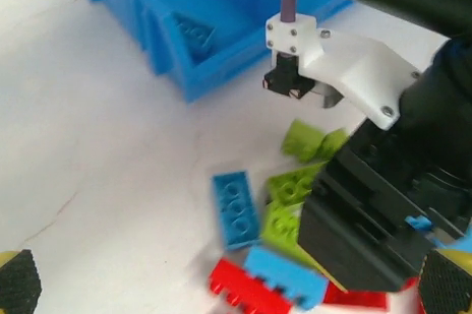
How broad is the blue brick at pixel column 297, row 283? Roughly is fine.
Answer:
1 in
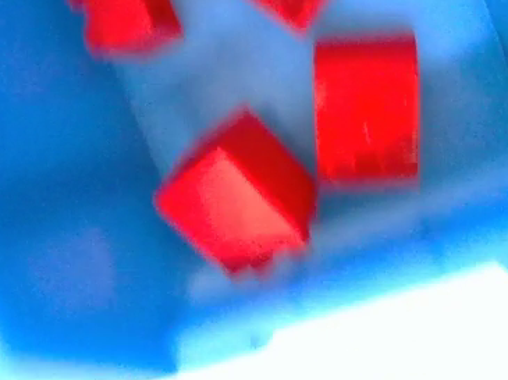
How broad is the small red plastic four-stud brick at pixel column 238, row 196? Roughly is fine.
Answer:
2 in
